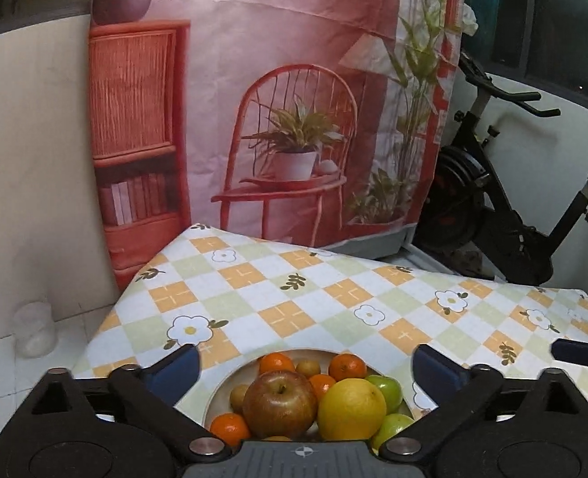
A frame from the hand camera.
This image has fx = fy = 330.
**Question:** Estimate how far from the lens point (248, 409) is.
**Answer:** approx. 245 millimeters

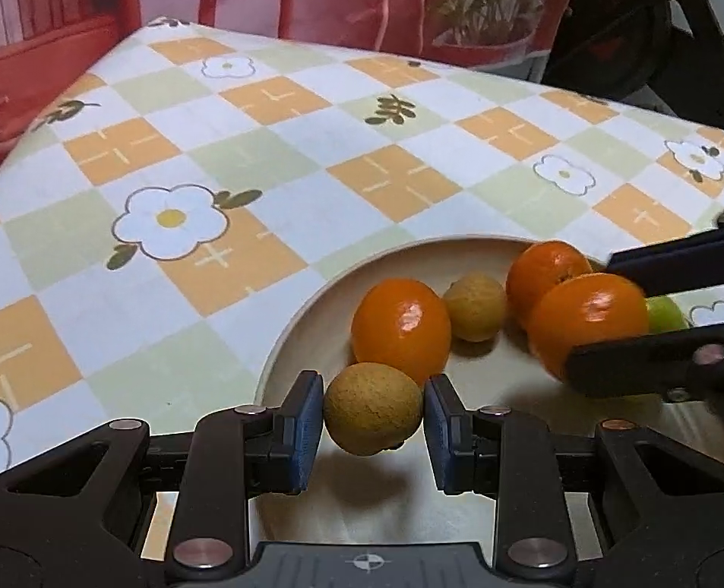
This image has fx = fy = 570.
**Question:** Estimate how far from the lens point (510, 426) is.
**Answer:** approx. 108 millimeters

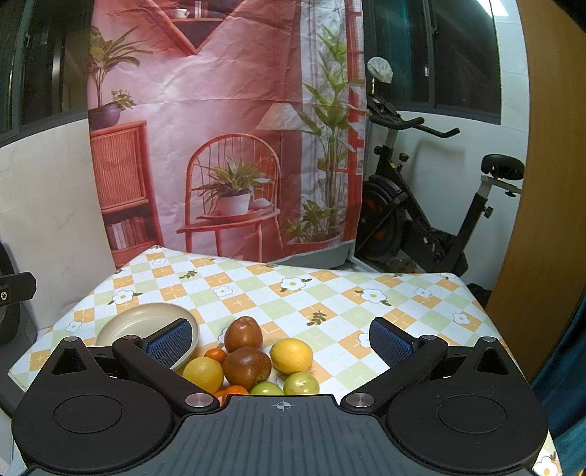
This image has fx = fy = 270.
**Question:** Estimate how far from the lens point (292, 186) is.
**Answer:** approx. 1203 millimeters

